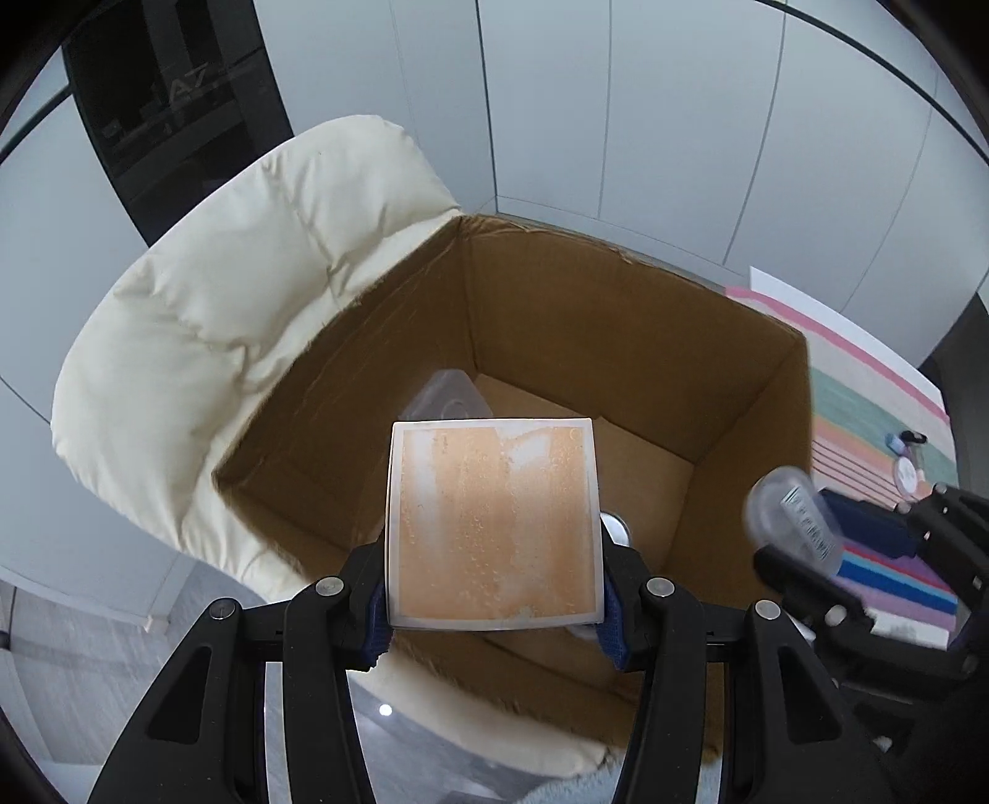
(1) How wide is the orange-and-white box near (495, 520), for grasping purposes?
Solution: 5.1 cm.
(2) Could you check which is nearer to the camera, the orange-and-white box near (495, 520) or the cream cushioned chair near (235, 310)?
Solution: The orange-and-white box.
